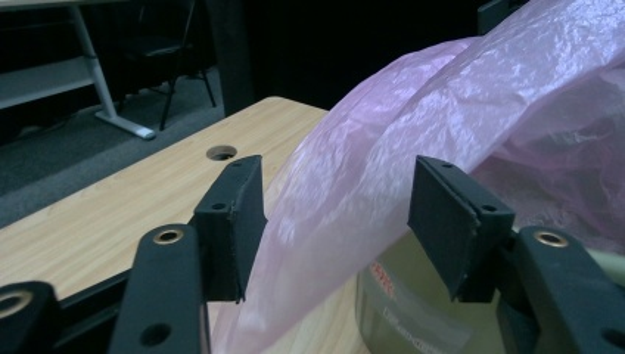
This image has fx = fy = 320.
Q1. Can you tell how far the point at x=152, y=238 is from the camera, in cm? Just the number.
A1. 6.9

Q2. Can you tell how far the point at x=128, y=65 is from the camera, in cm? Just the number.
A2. 207.4

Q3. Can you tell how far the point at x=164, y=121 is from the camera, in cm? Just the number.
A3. 190.0

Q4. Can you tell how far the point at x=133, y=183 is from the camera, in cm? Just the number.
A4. 44.7

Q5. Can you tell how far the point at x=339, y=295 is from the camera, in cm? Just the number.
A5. 31.6

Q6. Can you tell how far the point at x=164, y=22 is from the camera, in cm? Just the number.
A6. 216.3

